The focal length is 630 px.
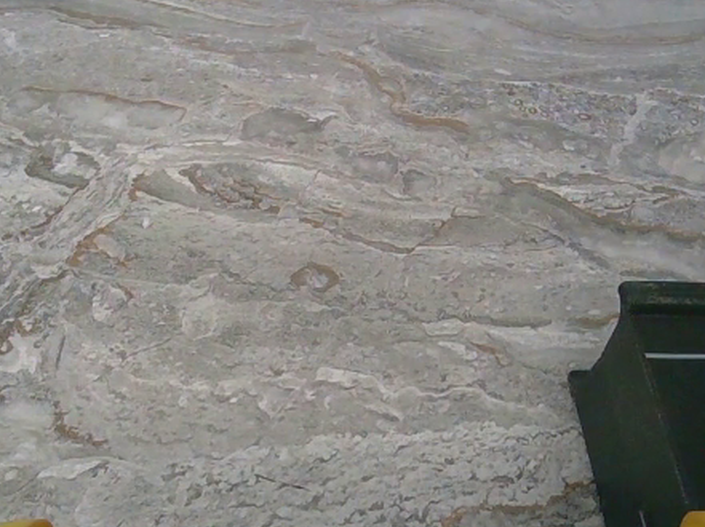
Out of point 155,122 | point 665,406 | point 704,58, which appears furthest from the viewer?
point 704,58

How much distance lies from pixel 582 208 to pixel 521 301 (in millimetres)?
52

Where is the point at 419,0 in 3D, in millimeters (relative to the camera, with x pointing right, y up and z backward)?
(33, 129, -316)

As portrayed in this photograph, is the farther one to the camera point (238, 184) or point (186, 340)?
point (238, 184)

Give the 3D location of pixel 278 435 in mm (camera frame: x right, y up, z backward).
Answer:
(-19, -45, -162)

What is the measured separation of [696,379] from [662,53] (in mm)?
215

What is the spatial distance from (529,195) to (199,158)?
0.121 meters

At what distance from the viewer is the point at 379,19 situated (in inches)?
11.91

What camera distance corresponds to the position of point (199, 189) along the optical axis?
222 mm

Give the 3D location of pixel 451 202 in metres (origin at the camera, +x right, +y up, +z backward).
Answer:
(0.035, 0.021, -0.223)

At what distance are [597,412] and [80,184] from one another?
0.183 meters

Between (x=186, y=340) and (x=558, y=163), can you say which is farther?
(x=558, y=163)

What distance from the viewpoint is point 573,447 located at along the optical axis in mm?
162

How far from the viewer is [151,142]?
0.237 metres

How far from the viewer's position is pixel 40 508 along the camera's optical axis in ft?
0.480

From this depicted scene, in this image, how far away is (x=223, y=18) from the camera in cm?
29.6

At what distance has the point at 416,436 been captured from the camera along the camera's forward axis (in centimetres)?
16.3

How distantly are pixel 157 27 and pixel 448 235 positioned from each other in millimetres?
171

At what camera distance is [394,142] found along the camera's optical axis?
0.797 feet

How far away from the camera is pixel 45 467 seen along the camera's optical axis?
153 mm

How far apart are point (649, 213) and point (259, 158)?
0.142 m

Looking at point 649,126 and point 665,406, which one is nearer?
point 665,406

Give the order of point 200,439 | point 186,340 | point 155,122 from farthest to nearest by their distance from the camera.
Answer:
point 155,122 > point 186,340 > point 200,439
